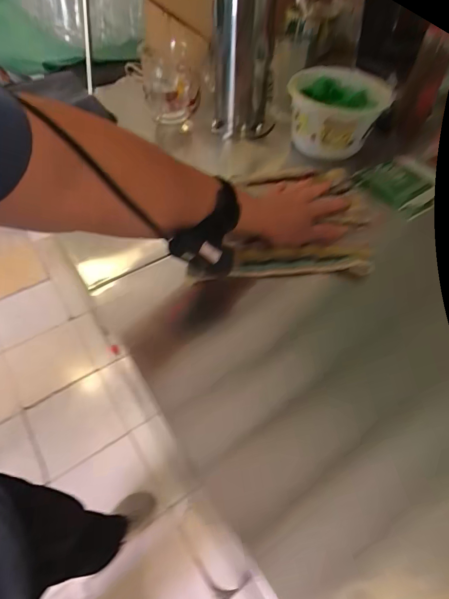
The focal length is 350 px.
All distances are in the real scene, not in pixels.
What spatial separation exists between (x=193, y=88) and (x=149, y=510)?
4.099ft

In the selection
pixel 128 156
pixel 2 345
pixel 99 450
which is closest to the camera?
pixel 128 156

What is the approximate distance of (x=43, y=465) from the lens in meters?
1.30

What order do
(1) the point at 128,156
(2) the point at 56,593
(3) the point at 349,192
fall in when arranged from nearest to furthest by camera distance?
(1) the point at 128,156
(3) the point at 349,192
(2) the point at 56,593

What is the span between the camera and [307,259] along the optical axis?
0.47 m

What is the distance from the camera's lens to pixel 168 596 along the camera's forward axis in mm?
1064

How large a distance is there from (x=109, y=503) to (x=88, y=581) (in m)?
0.22

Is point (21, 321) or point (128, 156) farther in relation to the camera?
point (21, 321)

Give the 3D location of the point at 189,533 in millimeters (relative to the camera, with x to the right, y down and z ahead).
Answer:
(-115, 771, 1148)

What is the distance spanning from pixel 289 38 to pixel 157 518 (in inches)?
55.27

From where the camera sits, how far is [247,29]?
1.810 feet

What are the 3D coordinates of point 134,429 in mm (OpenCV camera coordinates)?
(-354, 509, 1367)

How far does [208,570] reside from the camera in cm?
109.4

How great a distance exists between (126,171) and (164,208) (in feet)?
0.22

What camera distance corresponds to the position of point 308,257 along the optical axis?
46.5 cm

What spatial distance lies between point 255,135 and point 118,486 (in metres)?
1.25

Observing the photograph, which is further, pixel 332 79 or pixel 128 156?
pixel 332 79

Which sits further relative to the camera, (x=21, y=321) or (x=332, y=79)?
(x=21, y=321)

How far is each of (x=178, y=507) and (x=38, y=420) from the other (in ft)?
2.18

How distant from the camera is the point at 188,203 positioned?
397 millimetres

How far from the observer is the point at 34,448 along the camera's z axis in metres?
1.33

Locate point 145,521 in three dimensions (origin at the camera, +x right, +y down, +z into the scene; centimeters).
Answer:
(-26.1, 73.1, 114.8)

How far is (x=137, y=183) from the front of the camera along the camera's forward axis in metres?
0.36
